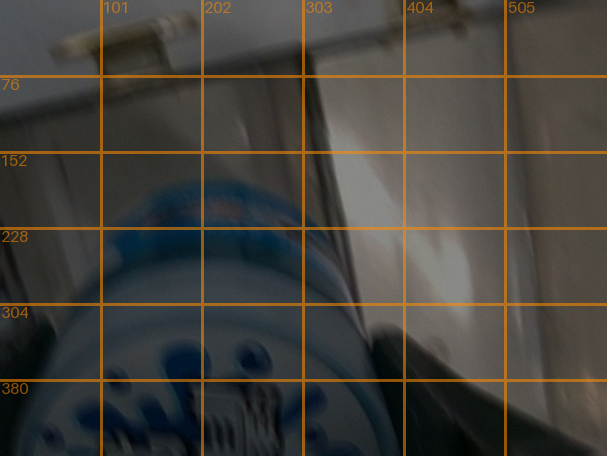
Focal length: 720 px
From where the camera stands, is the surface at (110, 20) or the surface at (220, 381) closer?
the surface at (220, 381)
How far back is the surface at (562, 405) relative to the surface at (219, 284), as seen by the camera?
approximately 154 mm
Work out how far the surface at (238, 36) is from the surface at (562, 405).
approximately 173 mm
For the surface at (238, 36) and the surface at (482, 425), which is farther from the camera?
the surface at (238, 36)
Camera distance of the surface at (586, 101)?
approximately 208 mm
